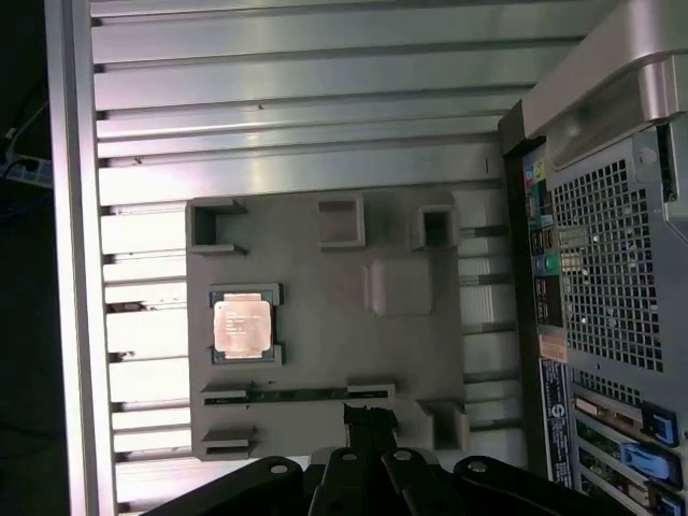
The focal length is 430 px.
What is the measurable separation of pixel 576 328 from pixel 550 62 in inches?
9.00

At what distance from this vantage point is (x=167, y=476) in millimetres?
340

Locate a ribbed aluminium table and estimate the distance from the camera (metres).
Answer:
(302, 97), 0.354 metres

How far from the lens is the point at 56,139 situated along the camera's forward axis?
0.346m

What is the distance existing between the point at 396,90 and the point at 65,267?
30.7cm

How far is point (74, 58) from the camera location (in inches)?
13.89

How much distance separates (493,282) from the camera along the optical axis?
1.153ft

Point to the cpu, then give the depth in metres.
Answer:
[242, 326], 0.323 metres

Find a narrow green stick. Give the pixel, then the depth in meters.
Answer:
[291,395], 0.332 meters

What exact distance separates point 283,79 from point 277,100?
0.061 ft

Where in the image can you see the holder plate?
(324, 356)

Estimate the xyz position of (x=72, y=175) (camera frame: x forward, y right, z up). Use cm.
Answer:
(34.6, -22.1, 7.3)

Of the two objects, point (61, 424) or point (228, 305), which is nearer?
point (228, 305)

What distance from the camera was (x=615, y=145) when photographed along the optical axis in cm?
22.8

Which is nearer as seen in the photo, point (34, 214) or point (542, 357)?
point (542, 357)

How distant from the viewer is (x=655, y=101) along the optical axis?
19.5 cm

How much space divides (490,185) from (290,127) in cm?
17.3

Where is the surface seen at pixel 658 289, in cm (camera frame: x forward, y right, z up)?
(20.5, 15.4, -1.2)

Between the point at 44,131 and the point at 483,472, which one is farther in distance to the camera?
the point at 44,131

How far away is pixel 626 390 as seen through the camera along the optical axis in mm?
234

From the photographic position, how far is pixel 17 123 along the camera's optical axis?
115.2cm
